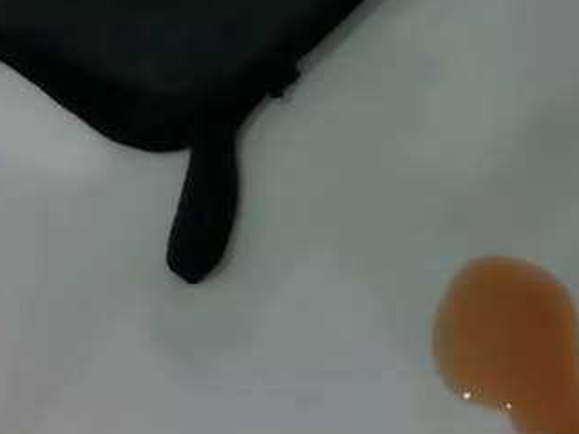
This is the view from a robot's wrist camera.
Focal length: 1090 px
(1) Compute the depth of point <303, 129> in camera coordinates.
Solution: Approx. 316 mm
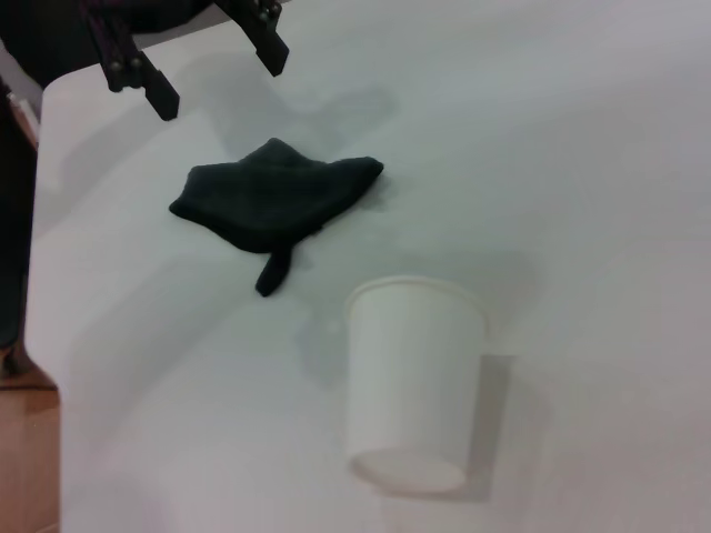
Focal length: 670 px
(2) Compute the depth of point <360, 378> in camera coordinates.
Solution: Approx. 311 mm
